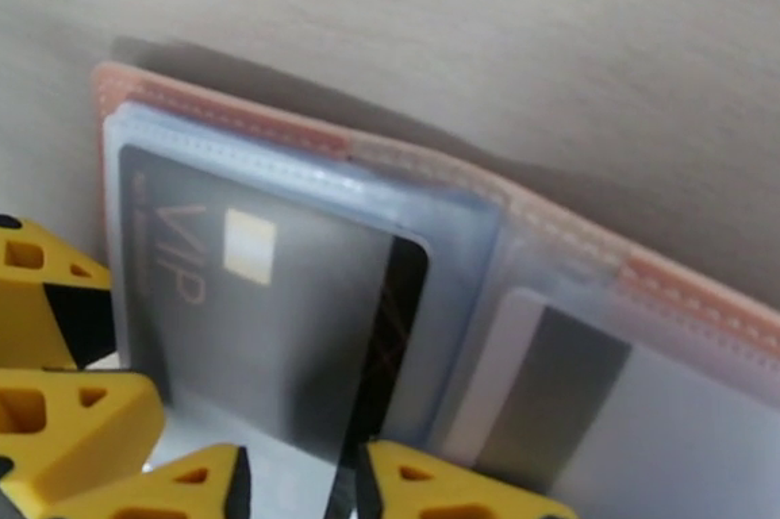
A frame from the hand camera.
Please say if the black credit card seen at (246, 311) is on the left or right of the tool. left
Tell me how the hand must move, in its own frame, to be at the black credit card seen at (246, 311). left by 0.5 in, up by 1.0 in and forward by 0.6 in
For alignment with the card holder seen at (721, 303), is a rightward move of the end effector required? yes
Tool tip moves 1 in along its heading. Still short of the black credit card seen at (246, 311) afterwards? no
